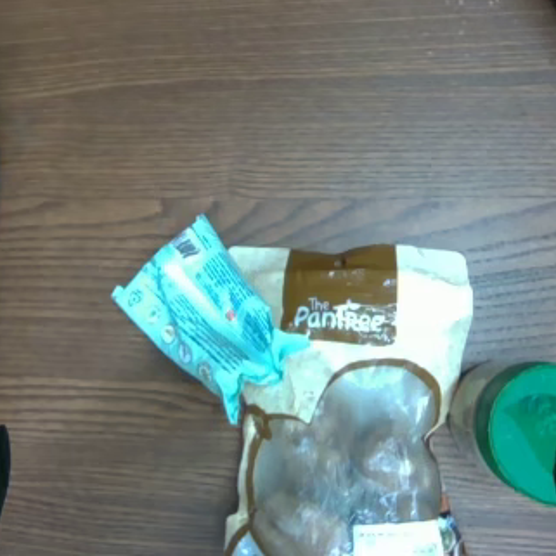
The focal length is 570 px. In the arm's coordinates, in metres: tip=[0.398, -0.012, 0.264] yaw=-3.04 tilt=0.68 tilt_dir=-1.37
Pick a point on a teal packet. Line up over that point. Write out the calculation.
Teal packet: at (189, 302)
Where the gripper would land: (295, 392)
Error right in the image: about -0.062 m
Error up in the image: about 0.052 m
Image right, in the arm's axes = (cos(yaw), sin(yaw)) = (cos(-3.04), sin(-3.04)) = (-0.995, -0.101)
Image up, in the arm's axes = (-sin(yaw), cos(yaw)) = (0.101, -0.995)
Move = error right * image right + error up * image up = -0.062 * (-0.995, -0.101) + 0.052 * (0.101, -0.995) = (0.067, -0.045) m
New position = tip + move = (0.398, -0.012) + (0.067, -0.045) = (0.465, -0.057) m
Distance to move = sqrt(0.067^2 + (-0.045)^2) = 0.081 m
Lined up already (within 0.02 m)? 0.081 >= 0.02, so no
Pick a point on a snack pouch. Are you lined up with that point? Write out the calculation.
Snack pouch: at (340, 480)
Where the gripper would land: (295, 392)
Error right in the image: about 0.025 m
Error up in the image: about -0.048 m
Image right, in the arm's axes = (cos(yaw), sin(yaw)) = (cos(-3.04), sin(-3.04)) = (-0.995, -0.101)
Image up, in the arm's axes = (-sin(yaw), cos(yaw)) = (0.101, -0.995)
Move = error right * image right + error up * image up = 0.025 * (-0.995, -0.101) + (-0.048) * (0.101, -0.995) = (-0.030, 0.045) m
New position = tip + move = (0.398, -0.012) + (-0.030, 0.045) = (0.368, 0.033) m
Distance to move = sqrt((-0.030)^2 + 0.045^2) = 0.054 m
Lined up (within 0.02 m)? 0.054 >= 0.02, so no
